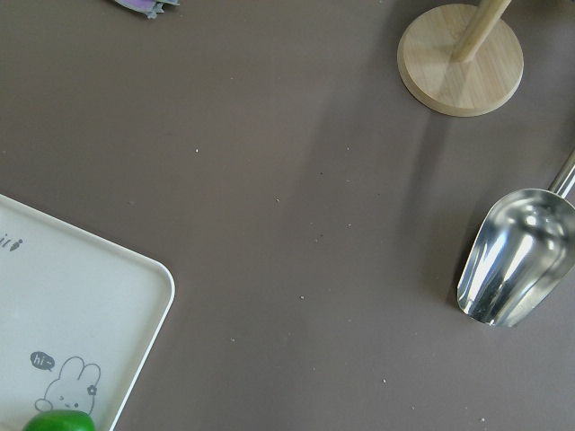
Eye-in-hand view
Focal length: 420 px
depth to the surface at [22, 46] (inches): 21.0
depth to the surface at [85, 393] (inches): 16.9
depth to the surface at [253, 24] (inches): 20.9
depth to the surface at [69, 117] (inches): 19.9
